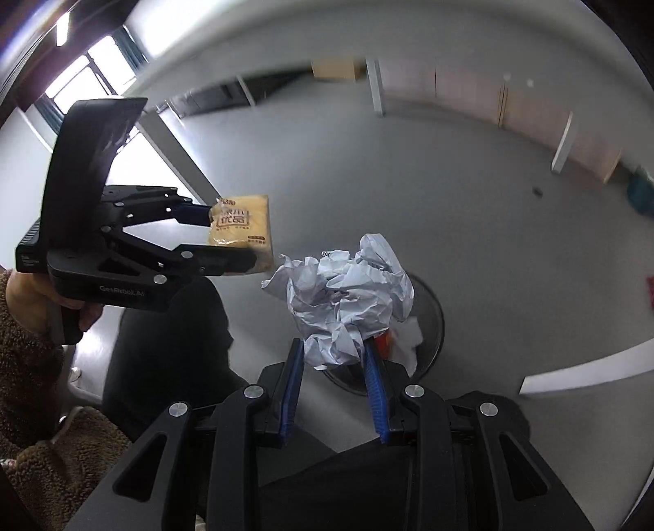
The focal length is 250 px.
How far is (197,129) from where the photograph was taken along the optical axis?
1.701 m

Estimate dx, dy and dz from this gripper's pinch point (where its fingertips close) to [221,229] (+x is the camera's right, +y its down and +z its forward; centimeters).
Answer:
(-8.0, -7.4, 3.8)

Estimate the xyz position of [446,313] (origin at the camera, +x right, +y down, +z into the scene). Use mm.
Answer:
(357, 99, 719)

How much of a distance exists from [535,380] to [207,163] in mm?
1917

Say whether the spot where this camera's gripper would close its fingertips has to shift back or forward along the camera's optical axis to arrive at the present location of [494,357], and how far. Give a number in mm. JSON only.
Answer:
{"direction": "forward", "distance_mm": 496}

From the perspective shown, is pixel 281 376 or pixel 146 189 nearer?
pixel 281 376

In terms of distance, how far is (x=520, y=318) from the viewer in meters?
0.643

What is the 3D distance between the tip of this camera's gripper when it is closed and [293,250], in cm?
82.8

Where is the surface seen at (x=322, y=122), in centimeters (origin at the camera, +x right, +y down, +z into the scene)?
(-4.6, -92.1, 125.0)

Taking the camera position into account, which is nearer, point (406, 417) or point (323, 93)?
point (406, 417)

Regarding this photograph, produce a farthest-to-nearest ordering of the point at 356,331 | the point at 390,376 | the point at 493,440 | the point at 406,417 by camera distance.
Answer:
the point at 356,331 → the point at 390,376 → the point at 406,417 → the point at 493,440

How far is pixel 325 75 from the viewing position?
1490 mm

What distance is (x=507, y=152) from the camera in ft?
2.976

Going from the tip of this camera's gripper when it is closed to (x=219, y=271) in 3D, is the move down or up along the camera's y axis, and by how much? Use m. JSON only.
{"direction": "up", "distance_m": 0.044}

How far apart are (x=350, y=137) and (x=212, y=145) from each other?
102.0cm

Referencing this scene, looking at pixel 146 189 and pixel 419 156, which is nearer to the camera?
pixel 146 189

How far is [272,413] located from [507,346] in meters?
0.808

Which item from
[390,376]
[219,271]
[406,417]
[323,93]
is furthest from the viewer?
[323,93]

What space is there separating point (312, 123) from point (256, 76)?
809 mm

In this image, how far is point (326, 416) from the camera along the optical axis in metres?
0.678

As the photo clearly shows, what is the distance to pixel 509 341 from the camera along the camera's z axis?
2.060 feet

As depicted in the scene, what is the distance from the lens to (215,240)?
160 mm

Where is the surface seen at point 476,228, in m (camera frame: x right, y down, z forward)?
(0.537, -0.194, 0.802)

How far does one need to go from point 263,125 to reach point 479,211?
1.386 m

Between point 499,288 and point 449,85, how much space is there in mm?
1110

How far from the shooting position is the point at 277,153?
120.8cm

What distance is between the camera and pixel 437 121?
42.37 inches
